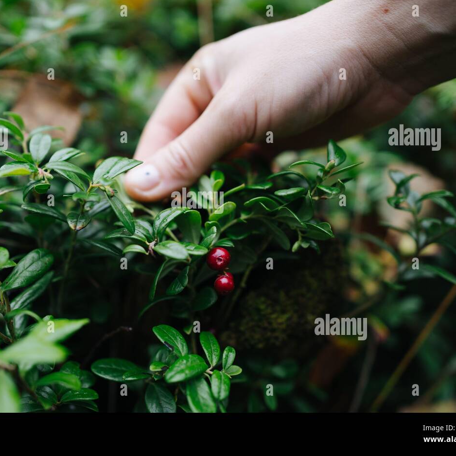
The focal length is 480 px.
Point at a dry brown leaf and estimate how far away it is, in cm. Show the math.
Location: (51, 107)
Edges: (23, 89), (80, 125)
Span in the image = sqrt((80 - 23)**2 + (125 - 89)**2) = 67 px
Physical span ~ 5.1 cm
Depth = focal length * physical span / span in the image = 480 * 5.1 / 67 = 36.5 cm
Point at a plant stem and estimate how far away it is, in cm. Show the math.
Location: (66, 271)
Edges: (58, 313), (75, 230)
Span in the image = sqrt((75 - 58)**2 + (313 - 230)**2) = 85 px
Physical span ~ 4.2 cm
Depth = focal length * physical span / span in the image = 480 * 4.2 / 85 = 23.7 cm
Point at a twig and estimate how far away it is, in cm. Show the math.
Location: (364, 374)
Edges: (353, 412), (374, 332)
Span in the image = sqrt((374 - 353)**2 + (412 - 332)**2) = 83 px
Physical span ~ 5.9 cm
Depth = focal length * physical span / span in the image = 480 * 5.9 / 83 = 34.1 cm
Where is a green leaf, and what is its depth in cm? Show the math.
Location: (43, 343)
Edges: (2, 359), (88, 320)
Span in the image = sqrt((88 - 2)**2 + (359 - 320)**2) = 94 px
Physical span ~ 3.2 cm
Depth = focal length * physical span / span in the image = 480 * 3.2 / 94 = 16.3 cm
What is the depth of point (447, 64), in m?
0.270
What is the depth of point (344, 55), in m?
0.263
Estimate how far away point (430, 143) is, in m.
0.444
